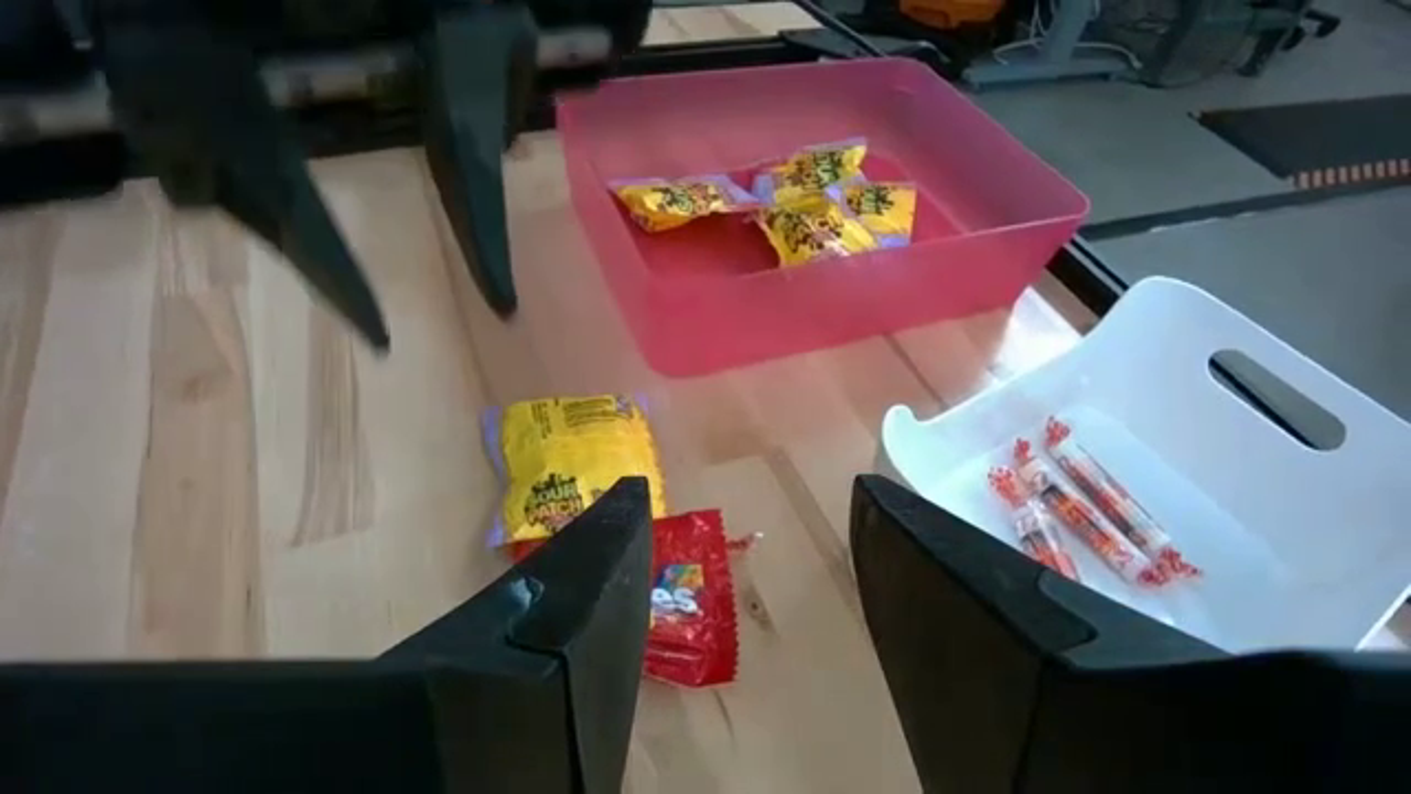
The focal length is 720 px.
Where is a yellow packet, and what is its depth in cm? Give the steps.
Location: (569, 442)
Edges: (504, 473), (655, 456)
Apparent size = sqrt((655 - 504)^2 + (473 - 456)^2) = 152 px
Actual size: about 6.4 cm
Depth = focal length * actual size / apparent size = 720 * 6.4 / 152 = 30.3 cm
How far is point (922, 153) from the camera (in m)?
0.49
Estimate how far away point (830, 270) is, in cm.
33.3
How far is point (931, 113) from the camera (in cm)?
47.8
